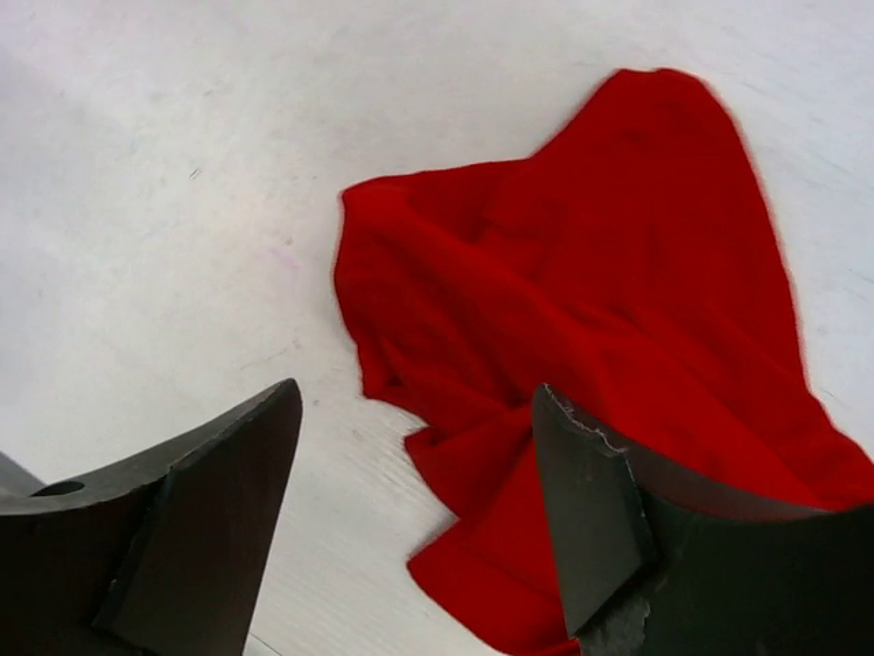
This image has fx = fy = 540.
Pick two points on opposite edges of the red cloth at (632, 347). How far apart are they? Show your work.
Real span: about 20.4 cm
Endpoints: (407, 439), (789, 284)
Apparent span = sqrt((789 - 407)^2 + (439 - 284)^2) = 412 px
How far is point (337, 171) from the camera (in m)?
0.287
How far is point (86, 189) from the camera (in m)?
0.302
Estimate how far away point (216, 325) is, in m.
0.298
